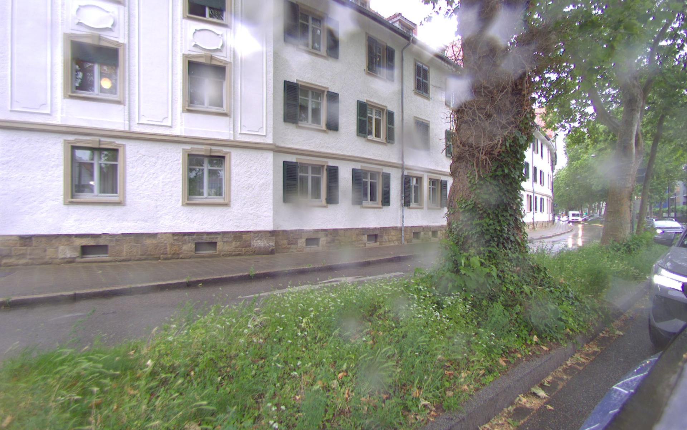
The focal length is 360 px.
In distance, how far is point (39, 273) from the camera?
8.81 metres

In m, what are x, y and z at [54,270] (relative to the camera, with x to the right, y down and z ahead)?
(-7.84, 1.56, 9.79)

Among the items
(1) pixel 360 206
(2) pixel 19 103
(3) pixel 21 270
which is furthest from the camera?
(1) pixel 360 206

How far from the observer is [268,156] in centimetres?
1274

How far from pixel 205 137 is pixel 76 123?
356 cm

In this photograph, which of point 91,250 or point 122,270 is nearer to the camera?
point 122,270

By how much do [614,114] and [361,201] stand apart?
30.6 ft

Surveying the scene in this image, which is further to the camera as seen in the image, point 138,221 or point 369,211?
point 369,211

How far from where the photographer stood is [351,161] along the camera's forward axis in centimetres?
1534

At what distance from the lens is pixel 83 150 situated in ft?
36.1

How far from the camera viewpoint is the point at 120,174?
10.9 meters

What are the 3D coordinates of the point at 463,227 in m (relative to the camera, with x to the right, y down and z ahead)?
(1.71, 0.22, 4.85)

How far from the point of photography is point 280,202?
525 inches

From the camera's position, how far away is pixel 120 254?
10.8 metres

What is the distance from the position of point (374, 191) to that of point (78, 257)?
464 inches

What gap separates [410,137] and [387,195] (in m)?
3.56

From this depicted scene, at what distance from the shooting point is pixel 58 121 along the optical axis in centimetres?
1026

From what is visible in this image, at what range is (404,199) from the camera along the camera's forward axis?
17581 mm

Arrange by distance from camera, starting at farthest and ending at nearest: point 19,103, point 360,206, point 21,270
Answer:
point 360,206
point 19,103
point 21,270

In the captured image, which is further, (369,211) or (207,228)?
(369,211)

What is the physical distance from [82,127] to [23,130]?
140 cm

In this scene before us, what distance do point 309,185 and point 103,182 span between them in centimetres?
696

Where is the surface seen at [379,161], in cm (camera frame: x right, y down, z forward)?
(191, -222, 1650)
